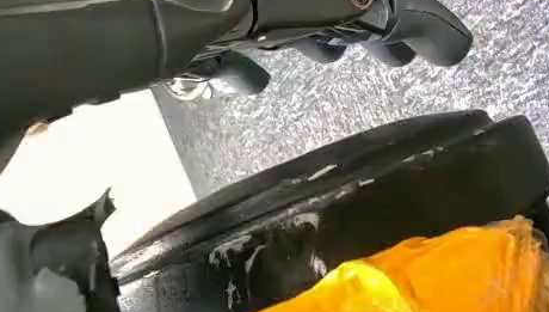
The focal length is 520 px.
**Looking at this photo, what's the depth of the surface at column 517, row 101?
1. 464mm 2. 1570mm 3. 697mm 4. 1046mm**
1

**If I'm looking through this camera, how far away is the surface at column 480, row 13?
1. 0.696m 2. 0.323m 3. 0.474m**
3

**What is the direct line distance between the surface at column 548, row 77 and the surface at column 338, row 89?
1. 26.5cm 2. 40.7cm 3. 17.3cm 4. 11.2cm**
1

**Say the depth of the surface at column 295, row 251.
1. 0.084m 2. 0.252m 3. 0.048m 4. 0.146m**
1

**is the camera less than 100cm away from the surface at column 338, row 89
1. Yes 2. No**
1

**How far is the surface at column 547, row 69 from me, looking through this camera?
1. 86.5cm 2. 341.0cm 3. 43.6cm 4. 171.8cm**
3

